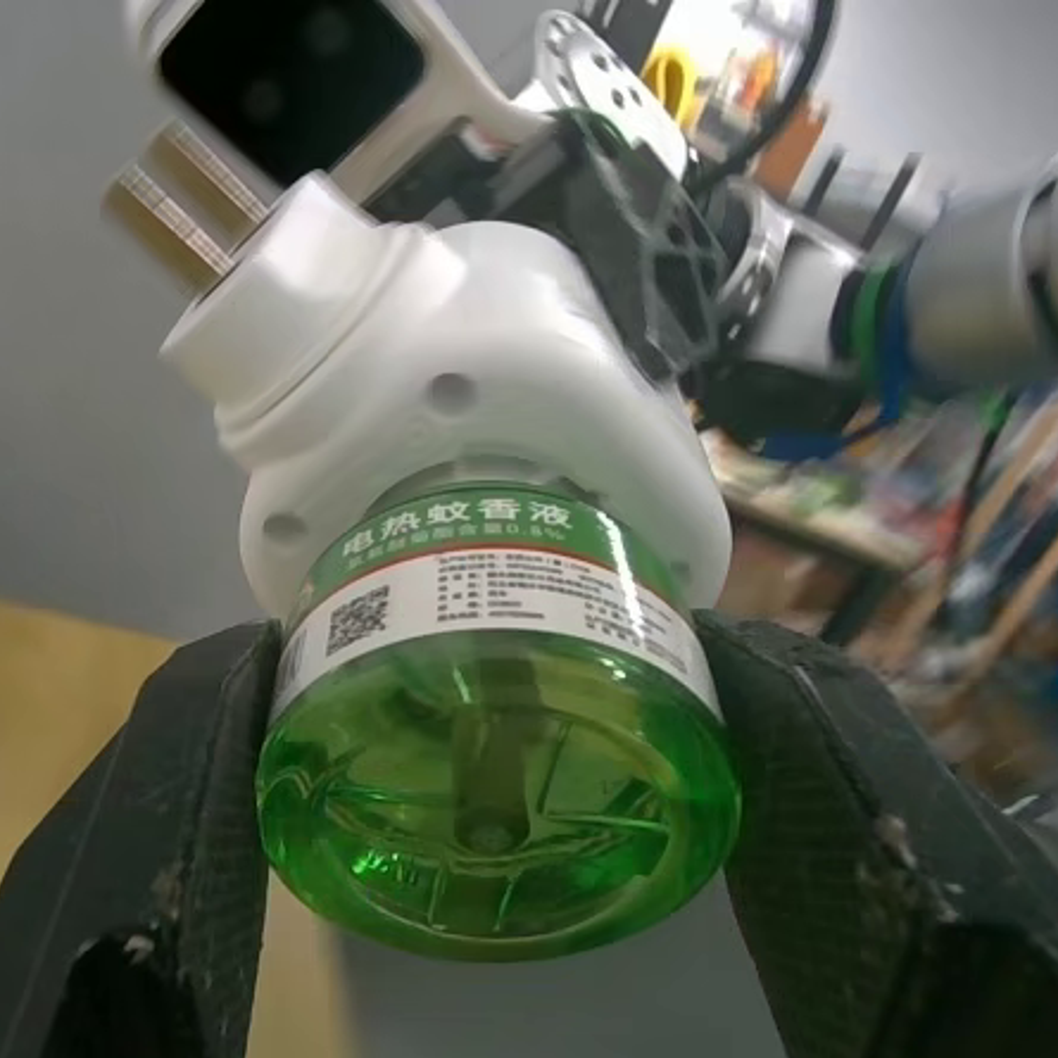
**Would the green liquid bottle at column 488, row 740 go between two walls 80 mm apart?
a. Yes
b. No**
a.

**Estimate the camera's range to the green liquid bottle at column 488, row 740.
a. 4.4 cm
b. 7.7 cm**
b.

